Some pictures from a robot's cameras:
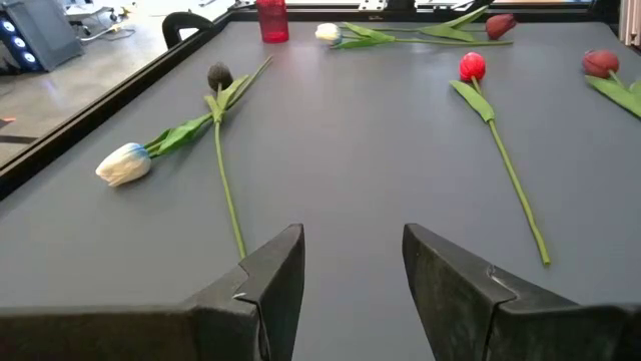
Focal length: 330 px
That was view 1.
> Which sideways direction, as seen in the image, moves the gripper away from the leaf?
left
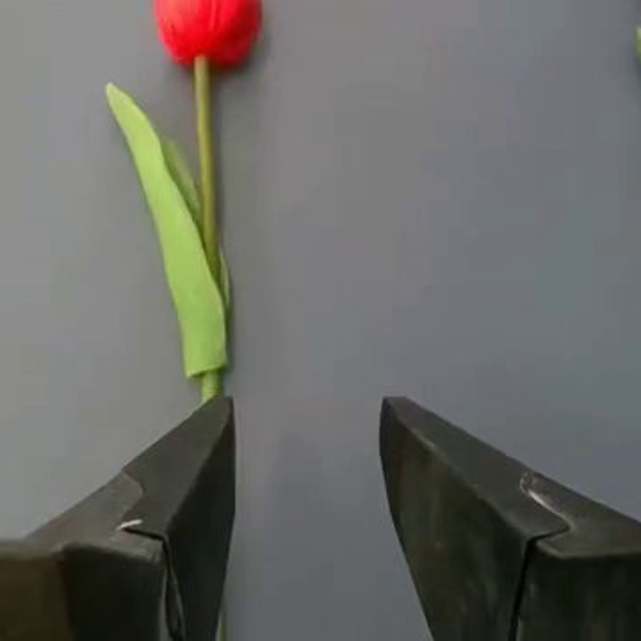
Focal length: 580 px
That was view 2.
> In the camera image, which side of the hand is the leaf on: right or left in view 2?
left
